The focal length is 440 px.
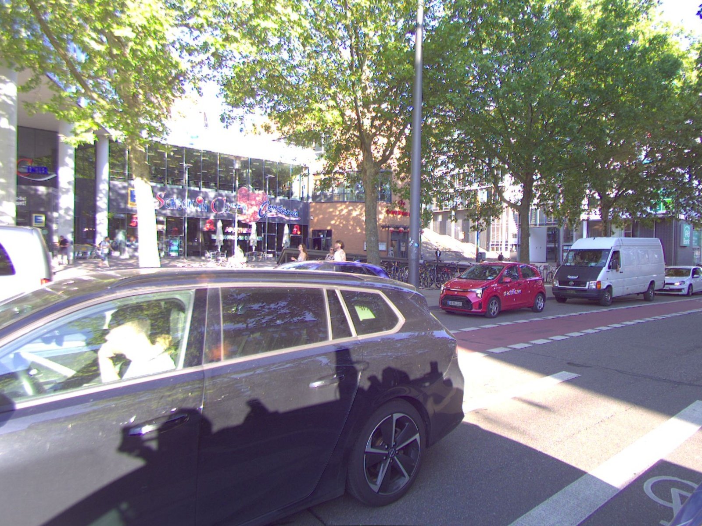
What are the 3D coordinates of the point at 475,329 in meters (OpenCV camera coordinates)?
(2.66, 1.38, 9.19)

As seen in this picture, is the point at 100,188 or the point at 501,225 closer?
the point at 100,188

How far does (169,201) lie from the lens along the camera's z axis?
127 ft

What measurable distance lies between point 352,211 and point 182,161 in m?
16.5

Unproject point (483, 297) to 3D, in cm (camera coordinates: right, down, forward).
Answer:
(346, 86, 1120)

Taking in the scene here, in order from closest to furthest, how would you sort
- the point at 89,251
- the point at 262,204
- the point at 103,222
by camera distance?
1. the point at 89,251
2. the point at 103,222
3. the point at 262,204

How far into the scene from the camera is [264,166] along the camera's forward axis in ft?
159

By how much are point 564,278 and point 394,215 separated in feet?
100.0

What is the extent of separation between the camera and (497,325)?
386 inches

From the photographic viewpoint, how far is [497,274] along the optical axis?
1206 cm

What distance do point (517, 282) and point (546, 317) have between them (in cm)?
123

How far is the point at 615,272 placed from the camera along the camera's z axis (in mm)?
15122

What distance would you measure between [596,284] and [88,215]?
119ft

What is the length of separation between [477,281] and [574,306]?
4.88 m

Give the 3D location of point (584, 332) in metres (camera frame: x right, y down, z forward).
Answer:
(4.96, 1.41, 9.03)

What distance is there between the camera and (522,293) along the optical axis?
39.9ft

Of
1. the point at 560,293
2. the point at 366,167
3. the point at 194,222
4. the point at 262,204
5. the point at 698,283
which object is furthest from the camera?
the point at 262,204

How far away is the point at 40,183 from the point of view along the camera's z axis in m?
33.8

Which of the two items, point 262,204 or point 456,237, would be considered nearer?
point 262,204

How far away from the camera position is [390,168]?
18235 mm

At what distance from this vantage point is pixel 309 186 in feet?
153

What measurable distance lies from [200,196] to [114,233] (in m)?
7.62

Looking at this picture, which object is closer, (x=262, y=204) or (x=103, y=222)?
(x=103, y=222)
